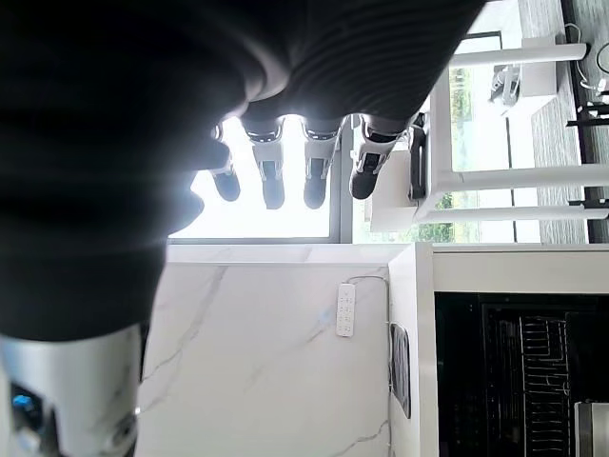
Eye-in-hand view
Kindly provide the distance between the surface at (310, 203) and the surface at (552, 356). In cm, please. Digits only.
Answer: 77.8
Work out whether the surface at (493, 300) or the surface at (317, 108) is the more distant one.
Answer: surface at (493, 300)
depth of the surface at (552, 356)
In cm, please. Digits only.
Answer: 65.4
What's the straight distance from the surface at (495, 262) over to the surface at (493, 300)? In cm, please. Digits only.
Answer: 8.7
